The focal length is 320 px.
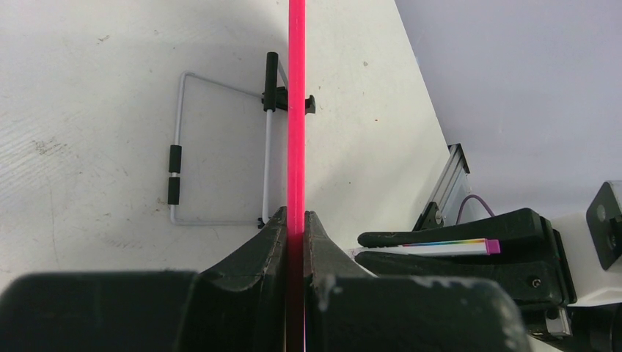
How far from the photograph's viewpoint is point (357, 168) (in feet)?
1.668

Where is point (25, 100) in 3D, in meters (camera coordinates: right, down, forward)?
(-0.209, -0.058, 0.230)

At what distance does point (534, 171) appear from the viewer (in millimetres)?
728

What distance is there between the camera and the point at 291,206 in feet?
0.372

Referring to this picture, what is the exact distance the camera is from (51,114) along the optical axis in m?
0.240

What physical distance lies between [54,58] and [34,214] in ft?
0.395

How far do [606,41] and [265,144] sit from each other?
59.3 centimetres

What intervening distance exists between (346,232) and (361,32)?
13.09 inches

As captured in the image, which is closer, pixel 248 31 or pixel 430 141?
pixel 248 31

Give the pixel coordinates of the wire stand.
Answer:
(176, 158)

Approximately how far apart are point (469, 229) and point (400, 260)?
0.177ft

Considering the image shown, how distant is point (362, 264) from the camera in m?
0.234

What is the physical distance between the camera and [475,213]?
85.6 centimetres

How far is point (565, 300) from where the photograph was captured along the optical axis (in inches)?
7.21

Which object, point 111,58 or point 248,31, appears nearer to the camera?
point 111,58

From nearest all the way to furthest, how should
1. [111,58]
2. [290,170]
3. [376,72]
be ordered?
[290,170] → [111,58] → [376,72]

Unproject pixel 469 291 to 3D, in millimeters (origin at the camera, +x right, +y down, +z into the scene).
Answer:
(17, 12, 33)

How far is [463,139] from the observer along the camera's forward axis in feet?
2.550
